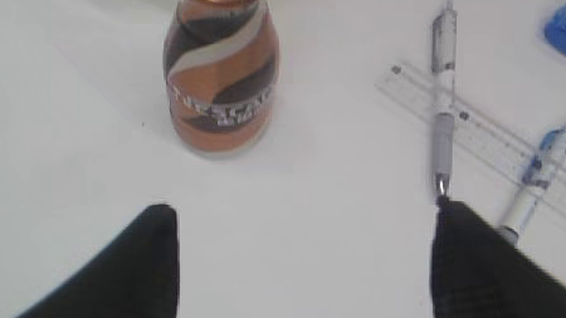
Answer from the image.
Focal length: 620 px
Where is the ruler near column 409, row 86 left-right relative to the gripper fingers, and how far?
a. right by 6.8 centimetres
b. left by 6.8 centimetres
a.
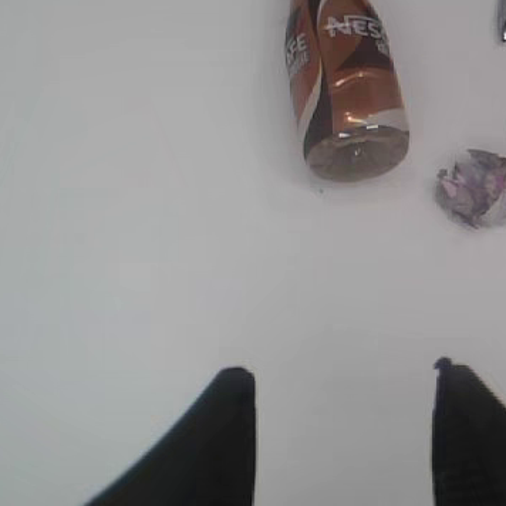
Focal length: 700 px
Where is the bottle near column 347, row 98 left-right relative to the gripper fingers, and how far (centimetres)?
Right by 0.3 centimetres
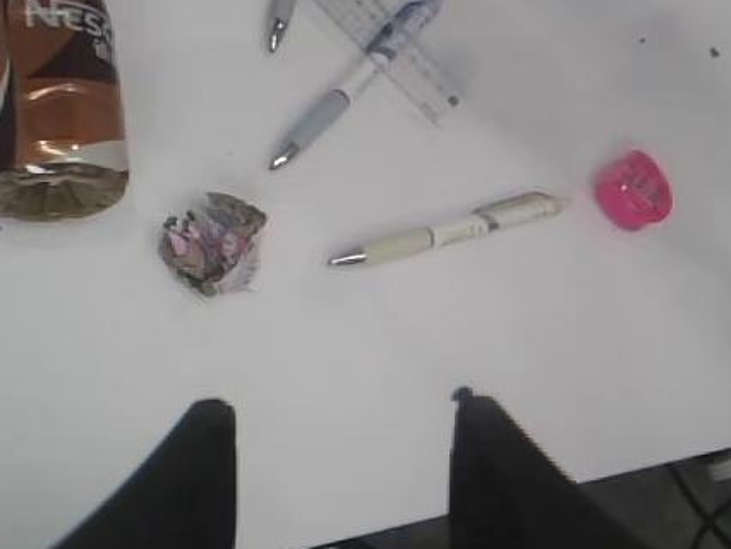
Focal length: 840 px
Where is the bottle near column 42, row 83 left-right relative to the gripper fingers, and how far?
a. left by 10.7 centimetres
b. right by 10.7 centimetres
a.
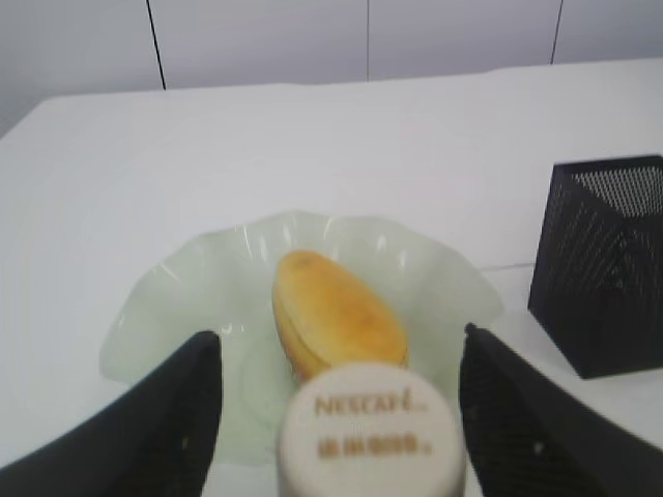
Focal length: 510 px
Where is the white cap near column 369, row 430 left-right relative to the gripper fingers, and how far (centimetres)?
Right by 0.4 centimetres
